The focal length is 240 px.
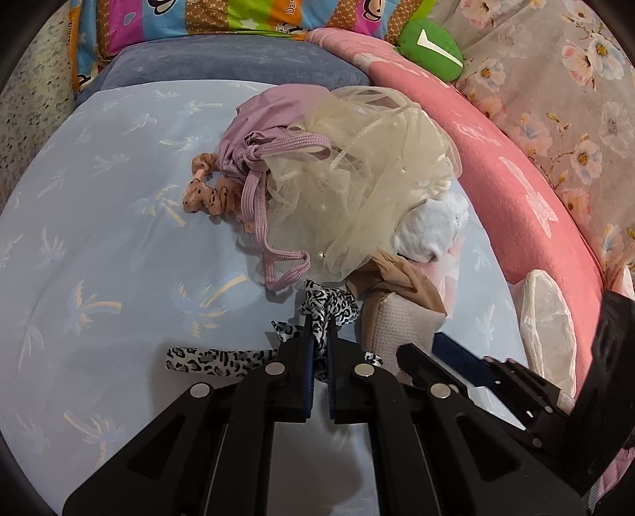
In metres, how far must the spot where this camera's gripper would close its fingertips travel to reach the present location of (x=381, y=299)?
0.04

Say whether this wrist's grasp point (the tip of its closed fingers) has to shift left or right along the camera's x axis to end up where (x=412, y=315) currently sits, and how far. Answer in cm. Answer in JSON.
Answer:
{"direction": "right", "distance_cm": 5.4}

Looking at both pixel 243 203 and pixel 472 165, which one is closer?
pixel 243 203

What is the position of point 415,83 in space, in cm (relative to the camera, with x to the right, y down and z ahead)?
(24.6, -46.6, 49.0)

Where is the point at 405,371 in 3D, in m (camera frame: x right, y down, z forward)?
(0.049, 0.066, 0.128)

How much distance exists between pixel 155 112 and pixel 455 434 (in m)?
0.38

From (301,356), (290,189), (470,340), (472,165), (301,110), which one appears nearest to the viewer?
(301,356)

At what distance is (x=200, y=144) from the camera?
0.20 m

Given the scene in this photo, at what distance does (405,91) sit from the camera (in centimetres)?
48.0

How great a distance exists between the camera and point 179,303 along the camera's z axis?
0.13 m

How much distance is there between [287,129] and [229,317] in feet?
0.40

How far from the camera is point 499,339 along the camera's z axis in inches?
8.02

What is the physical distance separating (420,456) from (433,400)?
0.075ft

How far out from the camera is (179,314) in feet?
0.42

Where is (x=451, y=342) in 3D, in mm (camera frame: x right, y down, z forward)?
(89, 57, 145)

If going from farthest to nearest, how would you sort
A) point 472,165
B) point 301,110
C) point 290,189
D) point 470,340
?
point 472,165, point 470,340, point 301,110, point 290,189

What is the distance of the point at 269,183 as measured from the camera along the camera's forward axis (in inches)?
4.59

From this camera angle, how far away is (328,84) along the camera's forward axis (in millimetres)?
511

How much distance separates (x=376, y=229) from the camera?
0.14m

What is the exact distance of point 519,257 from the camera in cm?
36.2

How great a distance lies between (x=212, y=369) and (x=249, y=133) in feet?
0.46

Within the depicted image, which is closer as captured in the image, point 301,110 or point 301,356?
point 301,356

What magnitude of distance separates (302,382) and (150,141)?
0.27m

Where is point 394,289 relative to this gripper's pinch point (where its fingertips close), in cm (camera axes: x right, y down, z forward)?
(4.4, -1.6, 1.5)

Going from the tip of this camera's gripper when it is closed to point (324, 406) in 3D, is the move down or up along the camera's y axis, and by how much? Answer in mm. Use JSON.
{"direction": "down", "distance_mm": 55}

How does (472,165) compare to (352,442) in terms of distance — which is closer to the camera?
(352,442)

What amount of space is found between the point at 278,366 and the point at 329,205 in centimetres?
8.1
